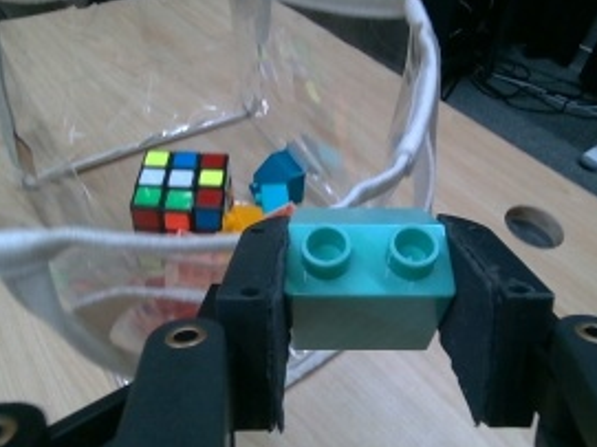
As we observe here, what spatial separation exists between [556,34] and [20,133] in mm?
2251

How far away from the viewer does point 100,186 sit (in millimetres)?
380

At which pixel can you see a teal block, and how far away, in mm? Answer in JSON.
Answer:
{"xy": [364, 276], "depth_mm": 89}

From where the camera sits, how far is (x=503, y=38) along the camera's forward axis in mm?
1528

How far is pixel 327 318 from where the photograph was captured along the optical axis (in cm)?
9.1

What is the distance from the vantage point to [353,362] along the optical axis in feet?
0.963

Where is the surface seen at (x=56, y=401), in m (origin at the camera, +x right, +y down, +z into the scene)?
(-0.131, 0.097, 0.265)

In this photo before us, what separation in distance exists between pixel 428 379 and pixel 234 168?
22.8cm

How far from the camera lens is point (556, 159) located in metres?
1.575

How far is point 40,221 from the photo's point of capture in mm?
350

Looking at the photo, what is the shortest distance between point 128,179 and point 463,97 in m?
1.660

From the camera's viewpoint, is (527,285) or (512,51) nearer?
(527,285)

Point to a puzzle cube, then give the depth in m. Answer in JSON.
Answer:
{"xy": [181, 190], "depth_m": 0.303}

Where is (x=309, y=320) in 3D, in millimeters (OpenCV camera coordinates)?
(2, 19, 92)

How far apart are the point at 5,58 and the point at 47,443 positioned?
29.4 centimetres

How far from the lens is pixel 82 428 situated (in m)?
0.063

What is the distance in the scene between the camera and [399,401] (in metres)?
0.278

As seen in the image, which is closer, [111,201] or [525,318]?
[525,318]

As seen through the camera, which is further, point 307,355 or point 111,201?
point 111,201
